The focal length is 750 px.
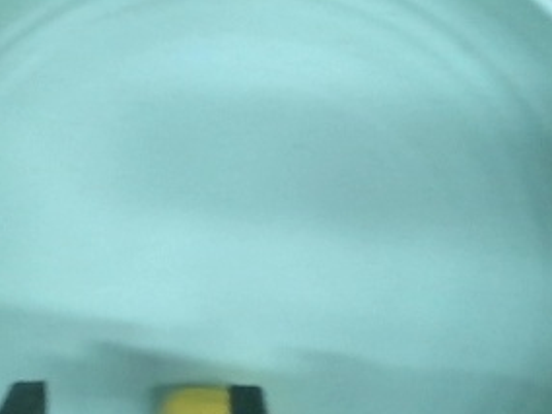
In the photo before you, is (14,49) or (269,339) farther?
(269,339)

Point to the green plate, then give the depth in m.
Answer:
(245, 173), 0.179 m

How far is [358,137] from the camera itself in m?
0.178

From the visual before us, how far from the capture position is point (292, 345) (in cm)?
19.3

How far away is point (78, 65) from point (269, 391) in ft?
0.310

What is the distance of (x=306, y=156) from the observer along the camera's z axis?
0.179 meters

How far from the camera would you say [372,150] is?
180mm

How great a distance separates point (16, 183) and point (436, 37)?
10.1 cm

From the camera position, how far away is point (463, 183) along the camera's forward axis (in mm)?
182

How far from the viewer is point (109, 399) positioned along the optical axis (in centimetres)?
19.2

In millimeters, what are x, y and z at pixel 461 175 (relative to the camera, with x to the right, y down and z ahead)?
(43, -8, 182)

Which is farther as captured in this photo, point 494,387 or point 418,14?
point 494,387

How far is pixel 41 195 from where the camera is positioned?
0.175m

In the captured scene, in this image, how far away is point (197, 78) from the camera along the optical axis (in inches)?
6.72

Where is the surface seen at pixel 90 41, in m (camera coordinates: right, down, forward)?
(-0.042, -0.037, 0.164)

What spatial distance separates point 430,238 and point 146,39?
0.270ft

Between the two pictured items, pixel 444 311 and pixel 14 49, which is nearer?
pixel 14 49

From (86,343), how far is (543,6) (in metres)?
0.129
